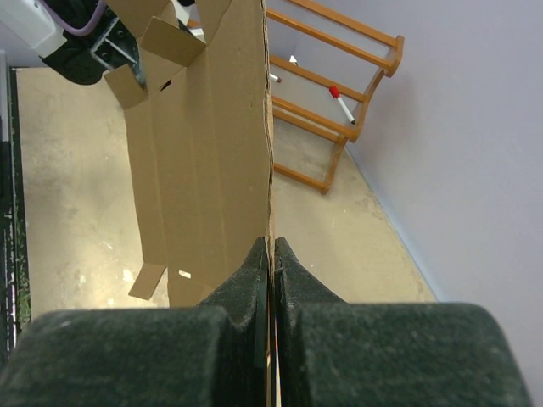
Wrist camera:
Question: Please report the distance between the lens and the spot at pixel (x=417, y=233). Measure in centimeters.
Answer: 72.5 cm

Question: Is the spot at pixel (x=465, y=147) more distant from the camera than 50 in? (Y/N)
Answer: N

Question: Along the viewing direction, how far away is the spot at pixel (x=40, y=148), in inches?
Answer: 25.4 in

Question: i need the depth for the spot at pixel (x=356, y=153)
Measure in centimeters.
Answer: 85.5 cm

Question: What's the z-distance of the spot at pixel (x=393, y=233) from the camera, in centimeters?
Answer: 76.1 cm

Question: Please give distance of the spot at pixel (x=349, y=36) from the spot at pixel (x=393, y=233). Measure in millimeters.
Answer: 434 mm

